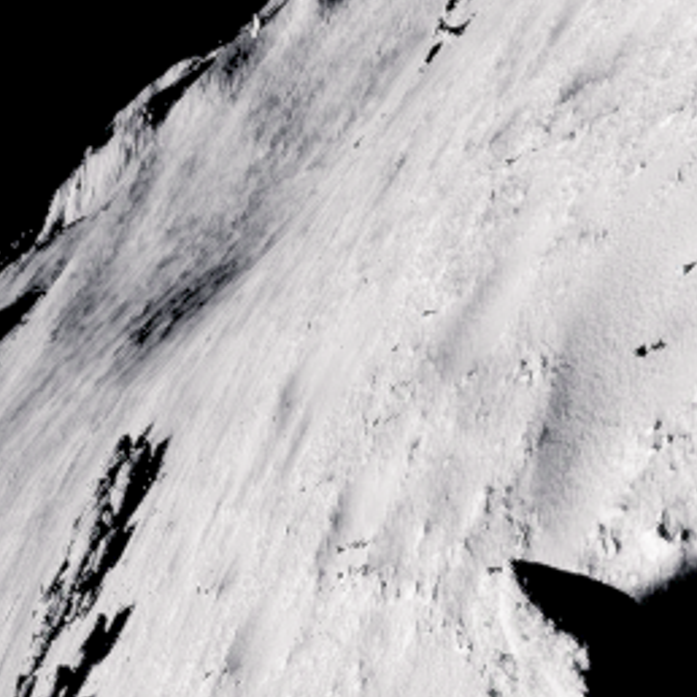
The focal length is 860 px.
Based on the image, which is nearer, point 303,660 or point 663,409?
point 663,409

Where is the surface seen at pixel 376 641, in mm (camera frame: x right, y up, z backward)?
(115, -1222, -3414)

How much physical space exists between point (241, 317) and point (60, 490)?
1634 cm

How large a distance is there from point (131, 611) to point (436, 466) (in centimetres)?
696

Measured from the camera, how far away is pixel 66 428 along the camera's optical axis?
41.3 meters

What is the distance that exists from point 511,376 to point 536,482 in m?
0.83

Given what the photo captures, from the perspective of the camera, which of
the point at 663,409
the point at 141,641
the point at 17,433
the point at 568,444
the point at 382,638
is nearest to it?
the point at 663,409

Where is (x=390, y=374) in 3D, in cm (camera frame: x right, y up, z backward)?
(27, -21, -560)

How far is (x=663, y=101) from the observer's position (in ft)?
13.9

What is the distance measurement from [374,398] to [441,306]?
0.73 metres

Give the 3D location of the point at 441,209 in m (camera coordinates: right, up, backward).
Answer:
(0.77, 1.07, -7.43)

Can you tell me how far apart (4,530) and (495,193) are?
34.5 m

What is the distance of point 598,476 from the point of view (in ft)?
8.81

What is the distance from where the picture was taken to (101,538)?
50.1 ft

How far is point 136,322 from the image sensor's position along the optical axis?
199 feet

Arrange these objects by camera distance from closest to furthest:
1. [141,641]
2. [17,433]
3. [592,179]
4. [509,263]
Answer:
1. [592,179]
2. [509,263]
3. [141,641]
4. [17,433]

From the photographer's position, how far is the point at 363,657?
3.44 metres

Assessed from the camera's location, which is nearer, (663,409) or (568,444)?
(663,409)

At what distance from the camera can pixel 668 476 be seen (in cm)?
237

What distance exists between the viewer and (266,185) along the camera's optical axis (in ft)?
236

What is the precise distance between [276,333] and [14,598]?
19677 millimetres

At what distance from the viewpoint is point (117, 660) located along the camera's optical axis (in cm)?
882

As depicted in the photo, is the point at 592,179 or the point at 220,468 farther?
the point at 220,468
